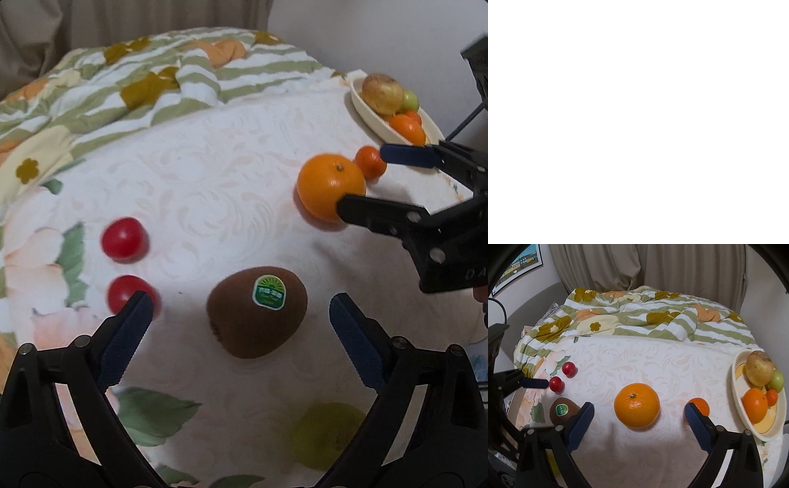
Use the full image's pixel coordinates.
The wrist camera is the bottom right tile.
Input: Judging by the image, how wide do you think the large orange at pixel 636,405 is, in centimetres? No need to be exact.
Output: 6 cm or so.
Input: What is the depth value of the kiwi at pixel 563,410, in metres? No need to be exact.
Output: Maybe 0.13 m.
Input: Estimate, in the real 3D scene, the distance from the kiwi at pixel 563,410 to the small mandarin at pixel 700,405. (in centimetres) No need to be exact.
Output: Roughly 19 cm in a straight line.
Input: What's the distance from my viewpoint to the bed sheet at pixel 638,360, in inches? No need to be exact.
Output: I'd say 9 in.
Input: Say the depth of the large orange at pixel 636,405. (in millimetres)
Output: 124 mm, roughly.
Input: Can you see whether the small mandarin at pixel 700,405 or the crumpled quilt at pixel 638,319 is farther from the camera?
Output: The crumpled quilt is more distant.
